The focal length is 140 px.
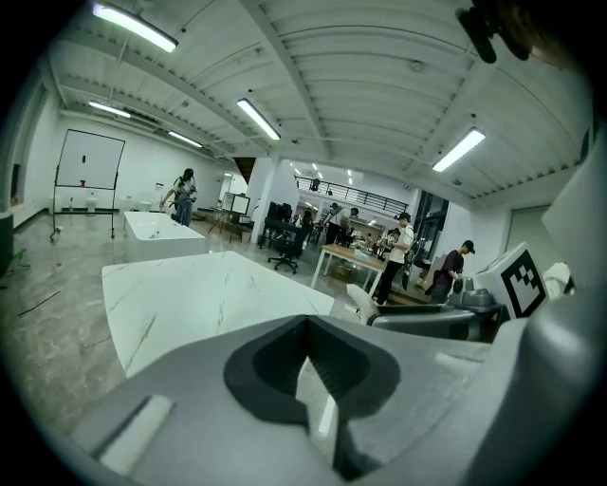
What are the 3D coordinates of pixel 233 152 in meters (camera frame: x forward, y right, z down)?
(4.113, -2.420, -3.111)

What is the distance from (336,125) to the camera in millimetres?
2131

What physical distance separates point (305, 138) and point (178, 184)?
2.804 metres

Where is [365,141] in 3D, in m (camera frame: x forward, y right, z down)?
(2.322, 1.182, -1.977)

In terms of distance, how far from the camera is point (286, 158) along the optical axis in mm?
3668

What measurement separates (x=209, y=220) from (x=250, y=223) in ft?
5.566

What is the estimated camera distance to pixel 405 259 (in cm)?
208.9

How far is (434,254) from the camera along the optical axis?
3.856 meters

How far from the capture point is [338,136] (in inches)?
95.77

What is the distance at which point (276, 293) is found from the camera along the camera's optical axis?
57.6 centimetres

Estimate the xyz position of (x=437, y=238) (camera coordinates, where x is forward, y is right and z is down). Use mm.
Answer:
(3981, 4683, -165)

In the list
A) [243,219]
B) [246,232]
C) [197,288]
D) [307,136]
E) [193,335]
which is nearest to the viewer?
[193,335]

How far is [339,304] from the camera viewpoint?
6.767ft

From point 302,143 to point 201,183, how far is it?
413.2 cm

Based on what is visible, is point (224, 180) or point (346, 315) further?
point (224, 180)

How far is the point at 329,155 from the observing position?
3.103 meters

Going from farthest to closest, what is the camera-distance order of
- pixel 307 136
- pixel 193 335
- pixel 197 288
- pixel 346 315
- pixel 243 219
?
pixel 243 219, pixel 307 136, pixel 346 315, pixel 197 288, pixel 193 335

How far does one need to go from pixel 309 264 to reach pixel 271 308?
10.505 ft

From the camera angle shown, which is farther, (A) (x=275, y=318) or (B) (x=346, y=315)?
(B) (x=346, y=315)

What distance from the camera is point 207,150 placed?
163.38 inches

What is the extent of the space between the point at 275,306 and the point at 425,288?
450.6cm

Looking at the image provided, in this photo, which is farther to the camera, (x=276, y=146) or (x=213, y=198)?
(x=213, y=198)

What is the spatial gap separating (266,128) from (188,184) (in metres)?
1.921
